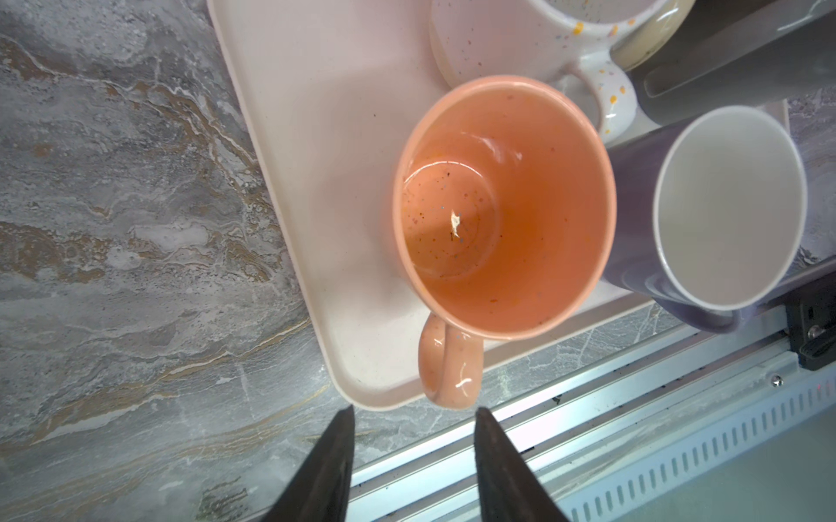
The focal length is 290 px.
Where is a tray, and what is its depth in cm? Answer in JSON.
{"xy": [338, 80], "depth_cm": 18.0}
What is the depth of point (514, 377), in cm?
22.2
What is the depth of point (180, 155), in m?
0.172
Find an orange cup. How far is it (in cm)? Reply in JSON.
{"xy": [503, 194], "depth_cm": 17.9}
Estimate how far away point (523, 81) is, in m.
0.103
